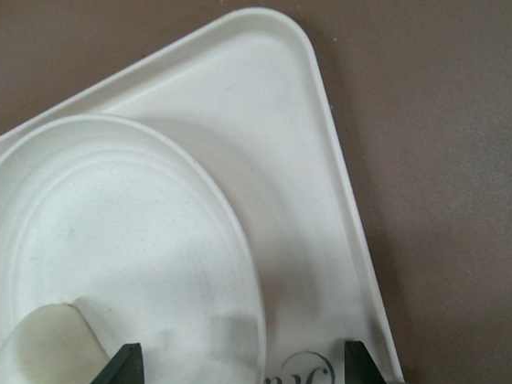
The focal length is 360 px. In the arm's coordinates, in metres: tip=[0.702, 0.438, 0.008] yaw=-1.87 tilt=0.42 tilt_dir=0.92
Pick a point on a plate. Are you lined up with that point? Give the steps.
Plate: at (97, 218)
Going straight down, the gripper lands at: (249, 345)
Error right in the image ≈ -0.094 m
Error up in the image ≈ 0.062 m
Image right, in the arm's axes = (cos(yaw), sin(yaw)) = (cos(-1.87), sin(-1.87)) = (-0.295, -0.956)
Image up, in the arm's axes = (-sin(yaw), cos(yaw)) = (0.956, -0.295)
Move = error right * image right + error up * image up = -0.094 * (-0.295, -0.956) + 0.062 * (0.956, -0.295) = (0.087, 0.072) m
Goal = tip + move = (0.702, 0.438) + (0.087, 0.072) = (0.789, 0.510) m
Distance to move = sqrt(0.087^2 + 0.072^2) = 0.113 m
Lined up (within 0.02 m)? 0.113 >= 0.02, so no
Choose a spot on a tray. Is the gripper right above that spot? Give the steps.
Tray: at (233, 90)
Going straight down, the gripper lands at: (249, 345)
Error right in the image ≈ -0.005 m
Error up in the image ≈ 0.123 m
Image right, in the arm's axes = (cos(yaw), sin(yaw)) = (cos(-1.87), sin(-1.87)) = (-0.295, -0.956)
Image up, in the arm's axes = (-sin(yaw), cos(yaw)) = (0.956, -0.295)
Move = error right * image right + error up * image up = -0.005 * (-0.295, -0.956) + 0.123 * (0.956, -0.295) = (0.119, -0.032) m
Goal = tip + move = (0.702, 0.438) + (0.119, -0.032) = (0.821, 0.406) m
Distance to move = sqrt(0.119^2 + (-0.032)^2) = 0.123 m
Lined up (within 0.02 m)? 0.123 >= 0.02, so no
